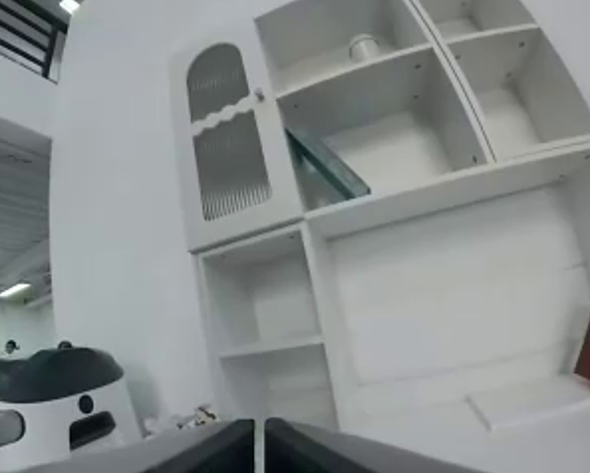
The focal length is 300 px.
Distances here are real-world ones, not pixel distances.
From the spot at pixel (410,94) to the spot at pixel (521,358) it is 75 centimetres.
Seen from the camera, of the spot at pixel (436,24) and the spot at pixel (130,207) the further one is the spot at pixel (130,207).
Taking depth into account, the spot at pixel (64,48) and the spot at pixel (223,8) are 160 centimetres apart.
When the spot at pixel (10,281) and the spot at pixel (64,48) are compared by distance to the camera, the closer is the spot at pixel (64,48).
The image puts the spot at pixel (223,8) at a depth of 116 centimetres.
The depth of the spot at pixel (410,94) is 78 centimetres.
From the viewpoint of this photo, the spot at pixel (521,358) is 65 centimetres away.
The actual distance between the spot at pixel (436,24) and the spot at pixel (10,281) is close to 618 centimetres.
